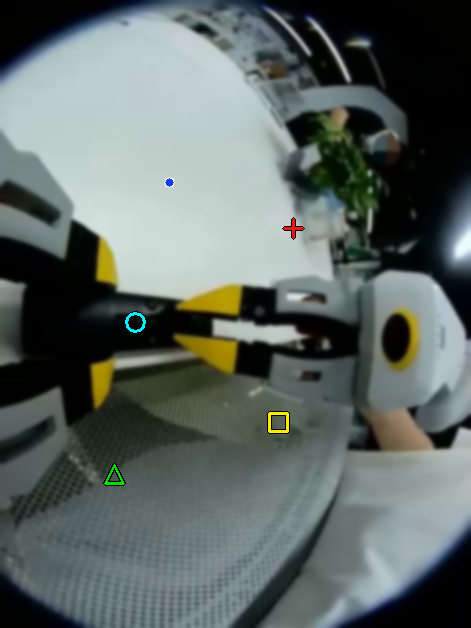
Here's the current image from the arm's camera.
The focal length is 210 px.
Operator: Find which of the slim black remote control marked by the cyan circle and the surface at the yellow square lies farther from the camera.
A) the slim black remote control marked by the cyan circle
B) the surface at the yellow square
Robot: B
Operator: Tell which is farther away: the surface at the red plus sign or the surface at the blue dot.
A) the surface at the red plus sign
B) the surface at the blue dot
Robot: A
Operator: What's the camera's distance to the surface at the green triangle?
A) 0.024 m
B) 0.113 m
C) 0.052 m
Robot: B
